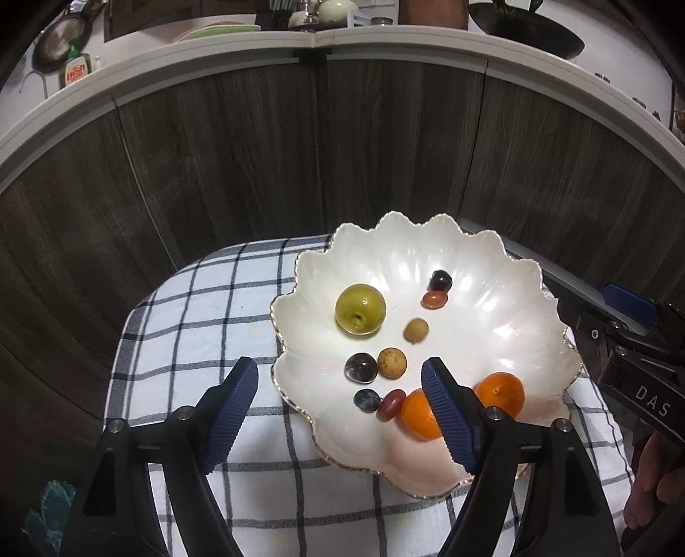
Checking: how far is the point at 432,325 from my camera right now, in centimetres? 26.4
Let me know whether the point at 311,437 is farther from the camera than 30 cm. No.
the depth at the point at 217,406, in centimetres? 7.6
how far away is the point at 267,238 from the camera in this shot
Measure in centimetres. 63.0
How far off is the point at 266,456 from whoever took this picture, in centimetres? 18.3
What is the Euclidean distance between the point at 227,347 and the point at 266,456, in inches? 4.8
